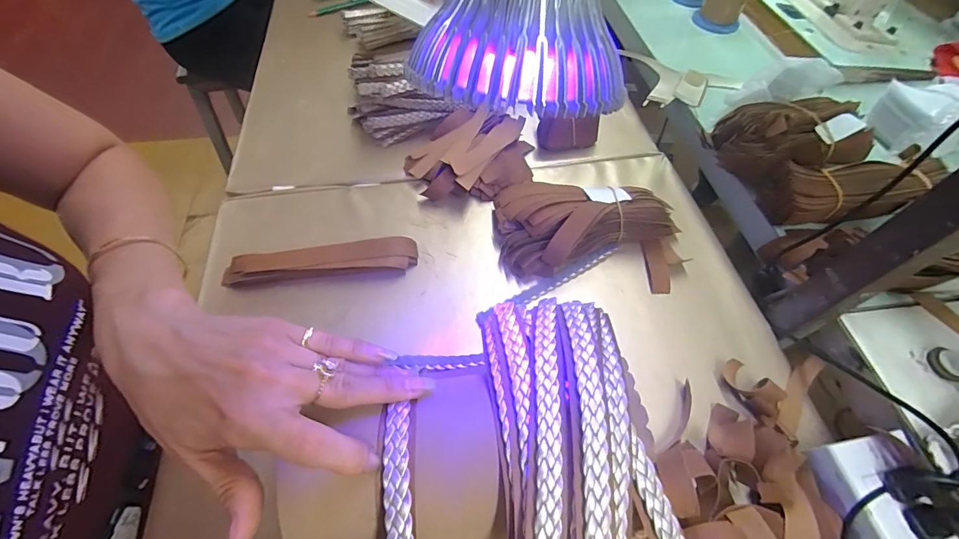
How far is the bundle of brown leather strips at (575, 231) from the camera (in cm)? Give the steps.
Opposite edges: (492, 211), (680, 231)
Physical size ≈ 19.1 cm
Apparent size = √((680 − 492)² + (231 − 211)²) = 189 px
Focal length ≈ 410 px
Distance from the camera = focal length × physical size ÷ apparent size = 410 × 19.1 ÷ 189 = 41.4 cm
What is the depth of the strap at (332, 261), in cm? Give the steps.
Opposite edges: (225, 270), (418, 251)
Physical size ≈ 19.2 cm
Apparent size = √((418 − 225)² + (270 − 251)²) = 194 px
Distance from the camera = focal length × physical size ÷ apparent size = 410 × 19.2 ÷ 194 = 40.6 cm
